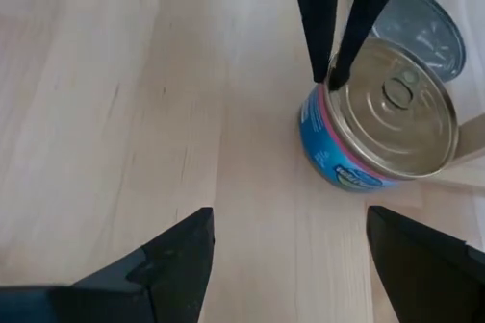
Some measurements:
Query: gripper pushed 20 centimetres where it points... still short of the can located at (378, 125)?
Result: no
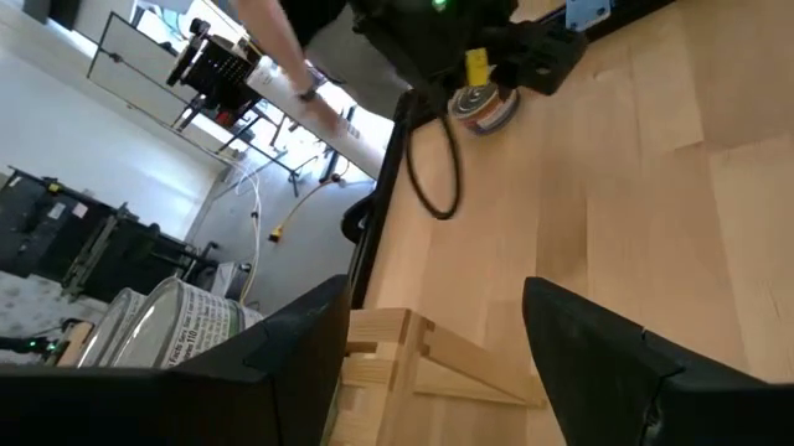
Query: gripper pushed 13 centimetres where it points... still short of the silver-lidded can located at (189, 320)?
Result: no
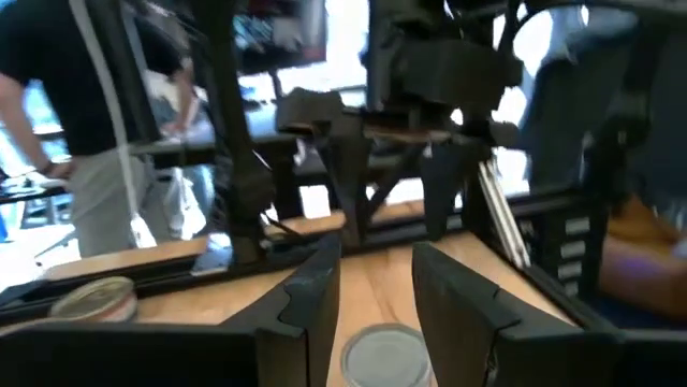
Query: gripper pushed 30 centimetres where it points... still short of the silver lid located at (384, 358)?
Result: no
